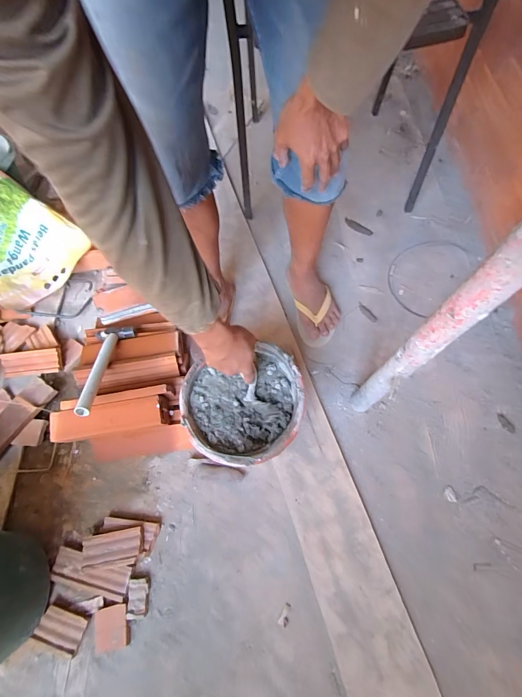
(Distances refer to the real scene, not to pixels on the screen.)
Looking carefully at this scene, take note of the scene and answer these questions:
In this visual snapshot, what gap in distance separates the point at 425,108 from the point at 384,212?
483 mm

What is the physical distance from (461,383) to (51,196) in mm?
1288

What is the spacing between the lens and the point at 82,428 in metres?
0.70

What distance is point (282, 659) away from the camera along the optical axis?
1.971 ft

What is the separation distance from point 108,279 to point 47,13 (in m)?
0.78

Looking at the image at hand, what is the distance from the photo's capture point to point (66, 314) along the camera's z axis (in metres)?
0.92

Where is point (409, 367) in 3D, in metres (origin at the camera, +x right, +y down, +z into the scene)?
(0.227, 0.028, 0.510)

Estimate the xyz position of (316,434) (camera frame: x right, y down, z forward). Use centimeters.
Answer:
(12.6, 19.3, 75.5)

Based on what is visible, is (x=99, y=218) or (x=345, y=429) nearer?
(x=99, y=218)

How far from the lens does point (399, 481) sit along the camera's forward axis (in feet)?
2.35

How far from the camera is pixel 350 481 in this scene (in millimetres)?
712

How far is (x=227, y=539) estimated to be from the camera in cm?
69.1

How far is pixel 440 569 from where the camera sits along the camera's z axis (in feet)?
2.12

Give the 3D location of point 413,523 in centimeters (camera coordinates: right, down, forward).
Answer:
(30.9, 35.5, 68.0)

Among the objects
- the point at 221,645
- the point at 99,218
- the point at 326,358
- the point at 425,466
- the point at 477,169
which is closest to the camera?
the point at 99,218

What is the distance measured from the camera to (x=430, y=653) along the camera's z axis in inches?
23.19

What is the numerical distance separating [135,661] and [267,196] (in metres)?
1.17

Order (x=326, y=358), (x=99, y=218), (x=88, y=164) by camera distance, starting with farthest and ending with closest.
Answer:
1. (x=326, y=358)
2. (x=99, y=218)
3. (x=88, y=164)

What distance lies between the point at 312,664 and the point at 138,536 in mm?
389

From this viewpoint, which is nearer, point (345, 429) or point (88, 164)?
point (88, 164)

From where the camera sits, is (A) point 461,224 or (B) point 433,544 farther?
(A) point 461,224

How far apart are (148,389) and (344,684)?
635 mm

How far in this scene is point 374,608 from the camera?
619mm
